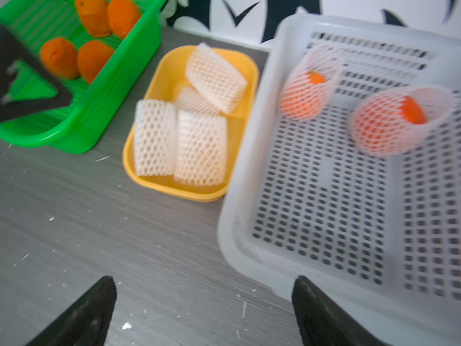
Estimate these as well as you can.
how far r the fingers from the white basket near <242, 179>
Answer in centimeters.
roughly 12.2 centimetres
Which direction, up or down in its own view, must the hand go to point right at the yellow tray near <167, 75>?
up
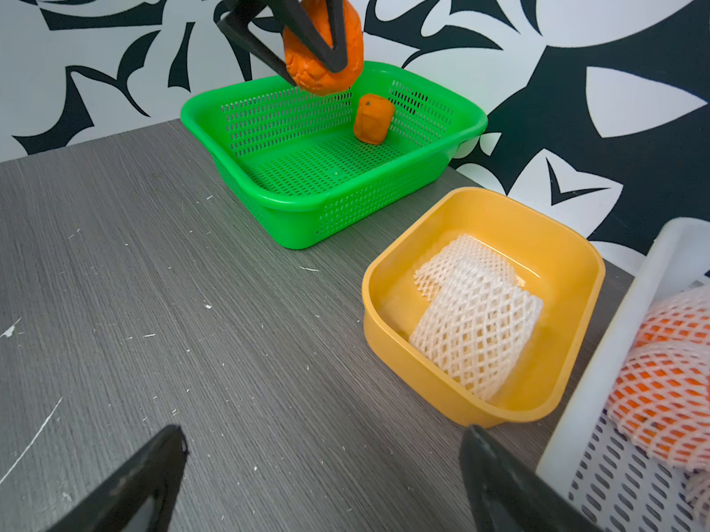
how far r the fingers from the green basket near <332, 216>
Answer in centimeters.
roughly 25.8 centimetres
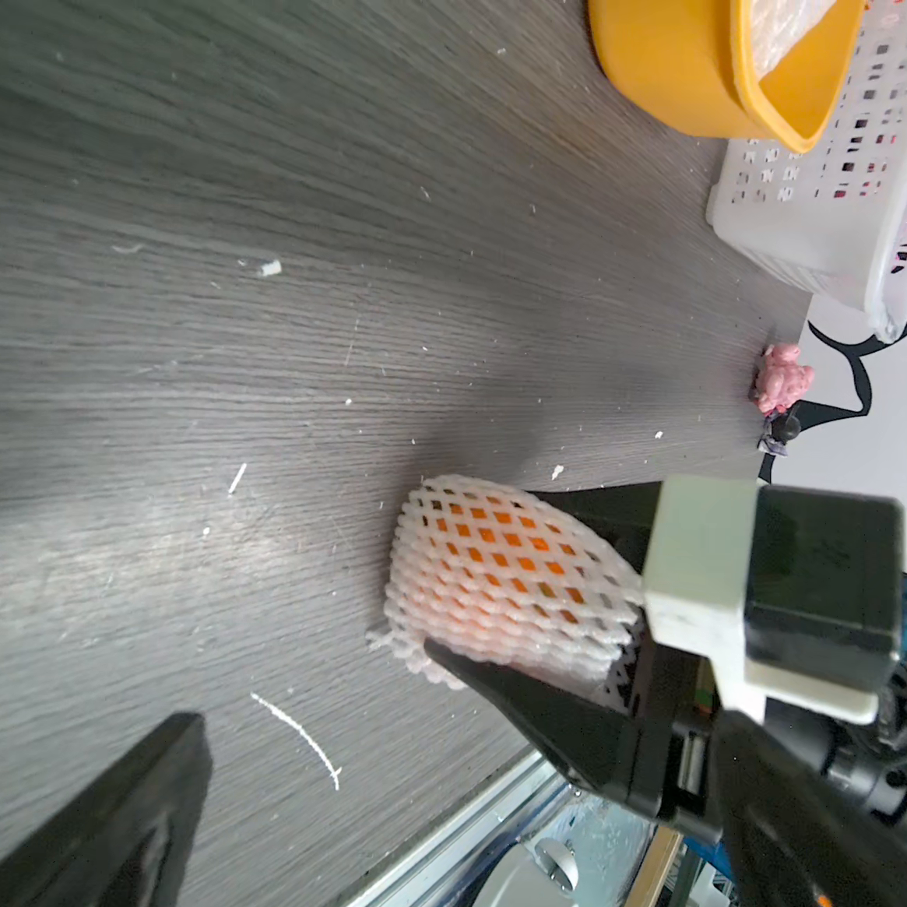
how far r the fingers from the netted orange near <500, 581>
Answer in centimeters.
roughly 8.3 centimetres
